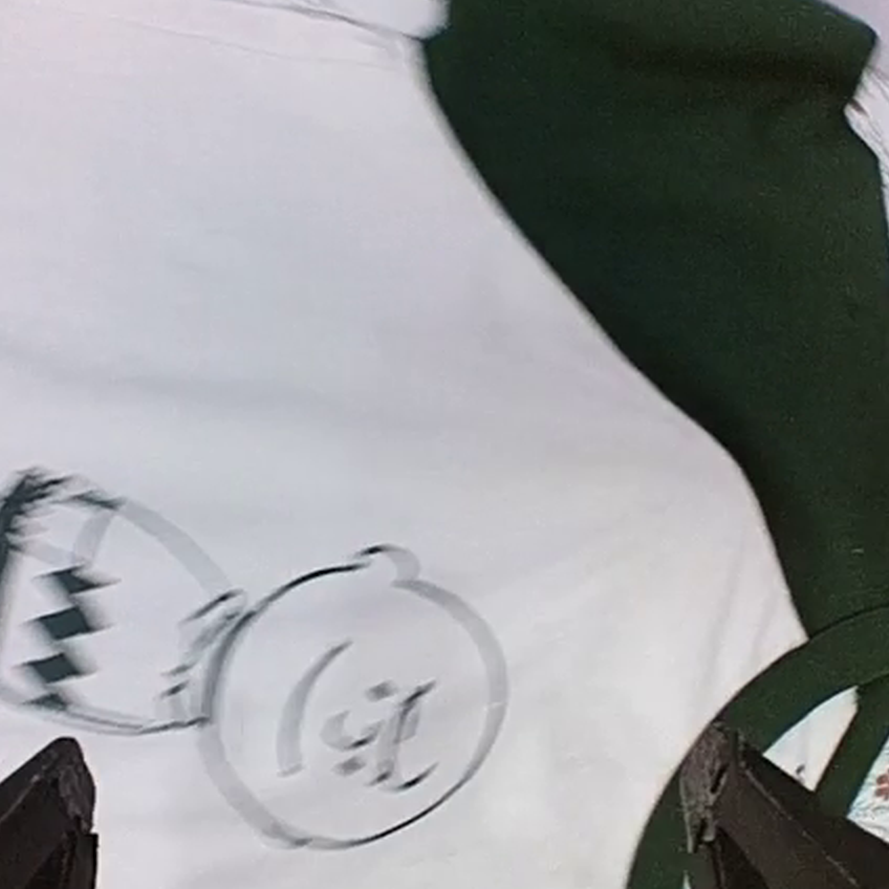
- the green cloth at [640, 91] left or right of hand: right
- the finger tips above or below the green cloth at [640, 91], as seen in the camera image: below
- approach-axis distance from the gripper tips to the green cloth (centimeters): 22.1
